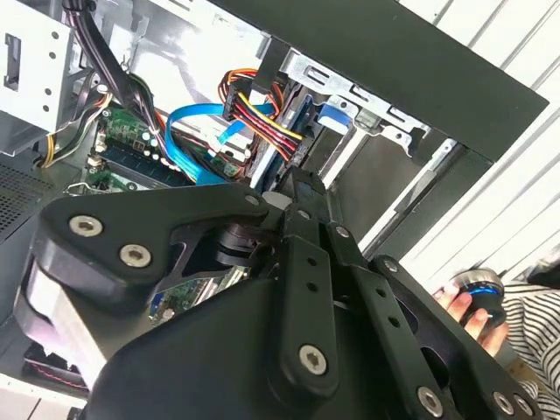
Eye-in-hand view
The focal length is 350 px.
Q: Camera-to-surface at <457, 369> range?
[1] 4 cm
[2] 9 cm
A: 2
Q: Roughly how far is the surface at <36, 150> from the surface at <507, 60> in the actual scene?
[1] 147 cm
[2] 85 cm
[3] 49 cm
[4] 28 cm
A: 3
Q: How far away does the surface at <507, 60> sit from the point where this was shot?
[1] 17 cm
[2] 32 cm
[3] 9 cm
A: 2
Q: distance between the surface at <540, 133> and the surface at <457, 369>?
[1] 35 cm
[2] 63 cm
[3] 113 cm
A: 1
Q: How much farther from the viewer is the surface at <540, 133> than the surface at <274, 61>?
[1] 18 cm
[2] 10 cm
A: 1
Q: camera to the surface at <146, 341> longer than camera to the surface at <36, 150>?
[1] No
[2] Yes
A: 1
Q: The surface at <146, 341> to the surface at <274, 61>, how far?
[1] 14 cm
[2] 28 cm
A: 1
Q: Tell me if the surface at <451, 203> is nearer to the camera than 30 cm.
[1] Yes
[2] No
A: 1
